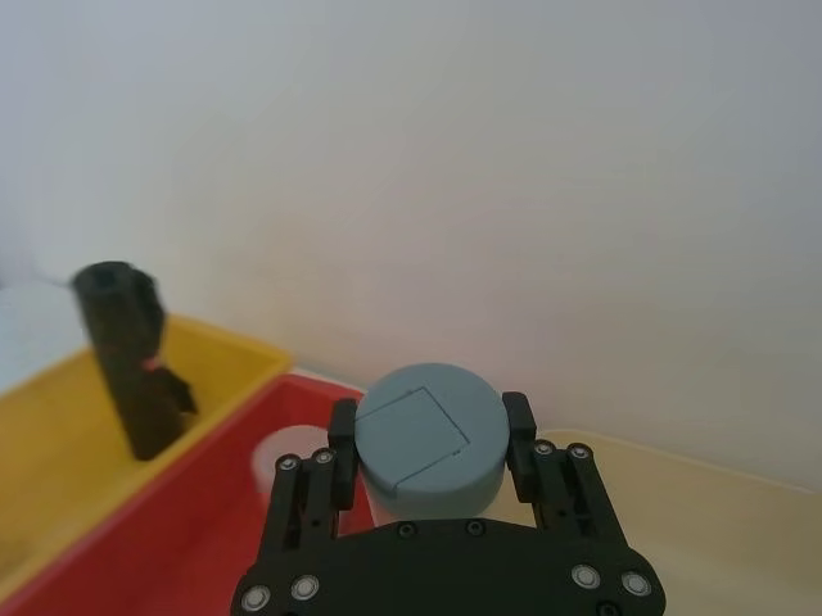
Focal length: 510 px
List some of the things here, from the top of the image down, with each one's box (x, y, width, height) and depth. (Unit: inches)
- black cylinder: [72, 262, 122, 197], 13.4 in
- yellow plastic bin: [0, 317, 290, 286], 16.0 in
- red plastic bin: [0, 375, 374, 241], 12.8 in
- pink round object: [252, 425, 76, 83], 12.2 in
- beige plastic bin: [487, 431, 335, 185], 12.2 in

